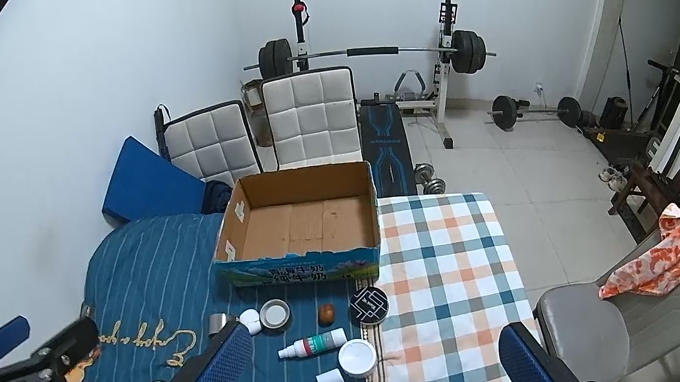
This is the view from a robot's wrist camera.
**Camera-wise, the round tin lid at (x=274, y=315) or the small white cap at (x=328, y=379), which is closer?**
small white cap

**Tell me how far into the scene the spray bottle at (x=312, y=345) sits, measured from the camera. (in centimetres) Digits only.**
50.9

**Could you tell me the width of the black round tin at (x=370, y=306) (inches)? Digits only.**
2.7

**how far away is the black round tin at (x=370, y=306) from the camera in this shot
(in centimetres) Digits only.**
55.8

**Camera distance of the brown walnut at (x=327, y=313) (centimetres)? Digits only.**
55.4

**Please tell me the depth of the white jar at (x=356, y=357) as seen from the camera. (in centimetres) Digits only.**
49.0

